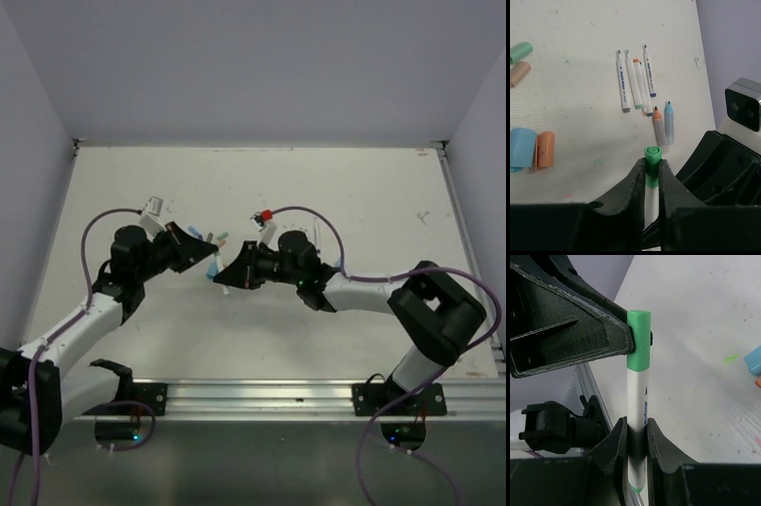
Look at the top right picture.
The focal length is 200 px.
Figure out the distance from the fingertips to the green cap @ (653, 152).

1.2 cm

